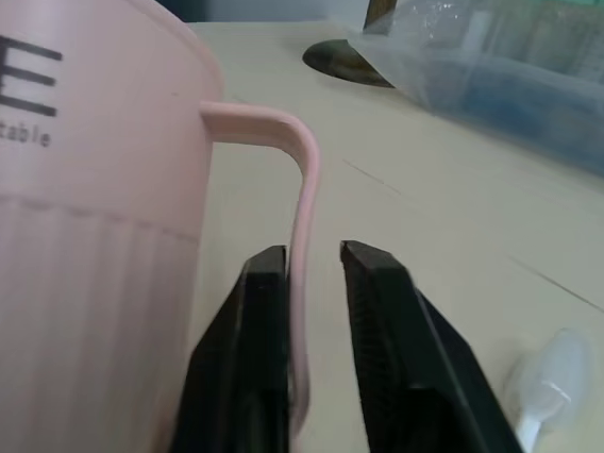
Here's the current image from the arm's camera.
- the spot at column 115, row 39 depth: 7.8 centimeters.
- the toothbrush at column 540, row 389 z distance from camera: 16.5 centimeters.
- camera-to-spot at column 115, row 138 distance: 7.7 centimeters.
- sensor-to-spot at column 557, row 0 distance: 36.4 centimeters.
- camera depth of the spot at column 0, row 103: 6.5 centimeters.
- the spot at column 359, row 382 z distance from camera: 7.7 centimeters.
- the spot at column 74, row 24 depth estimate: 7.3 centimeters.
